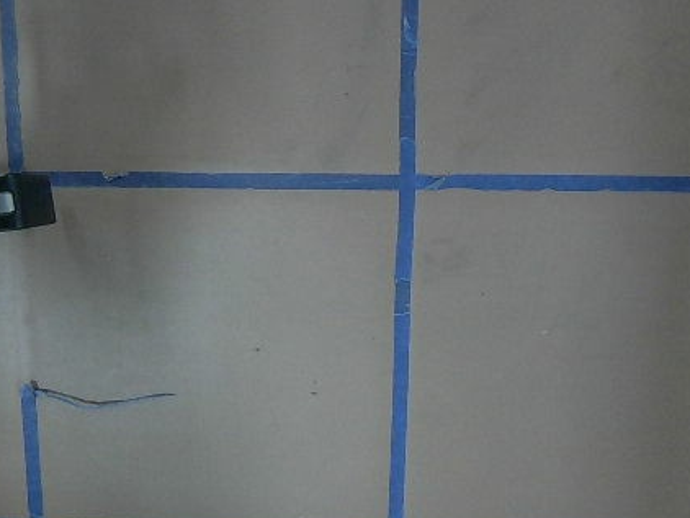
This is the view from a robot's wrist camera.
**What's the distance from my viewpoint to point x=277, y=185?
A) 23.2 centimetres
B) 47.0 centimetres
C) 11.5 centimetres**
B

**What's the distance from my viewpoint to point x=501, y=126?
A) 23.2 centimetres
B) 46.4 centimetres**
B

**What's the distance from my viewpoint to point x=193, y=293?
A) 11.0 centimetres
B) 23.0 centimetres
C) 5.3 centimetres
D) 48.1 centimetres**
D

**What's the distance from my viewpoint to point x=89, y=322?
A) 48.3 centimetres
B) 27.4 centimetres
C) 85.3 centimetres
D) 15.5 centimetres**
A

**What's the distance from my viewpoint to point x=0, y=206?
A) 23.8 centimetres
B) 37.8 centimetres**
B

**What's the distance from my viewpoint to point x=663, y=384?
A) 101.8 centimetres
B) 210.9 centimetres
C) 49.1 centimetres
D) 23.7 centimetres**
C

